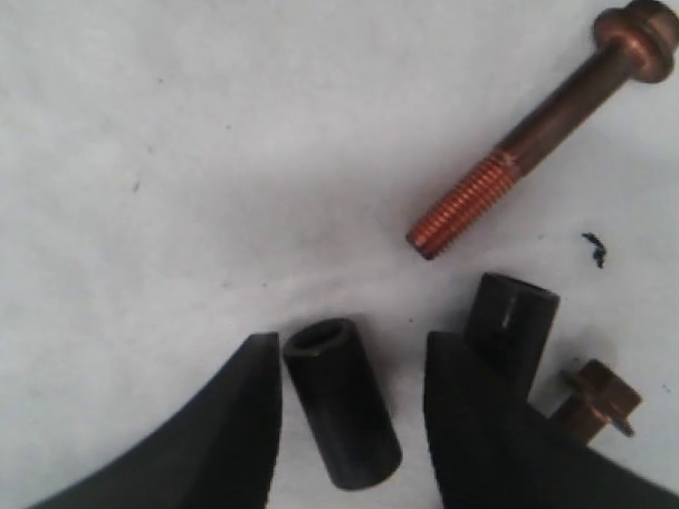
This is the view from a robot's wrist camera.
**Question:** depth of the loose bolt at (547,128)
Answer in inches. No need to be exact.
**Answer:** It's about 5 inches away.

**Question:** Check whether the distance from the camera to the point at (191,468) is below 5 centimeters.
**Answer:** nope

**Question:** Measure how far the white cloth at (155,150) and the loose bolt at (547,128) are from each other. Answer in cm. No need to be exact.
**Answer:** Approximately 8 centimeters.

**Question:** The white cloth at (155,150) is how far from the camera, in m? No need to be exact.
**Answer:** Estimated at 0.12 meters.

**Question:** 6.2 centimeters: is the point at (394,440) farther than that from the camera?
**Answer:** yep

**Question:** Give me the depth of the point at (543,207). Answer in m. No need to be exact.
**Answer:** 0.13 meters from the camera.

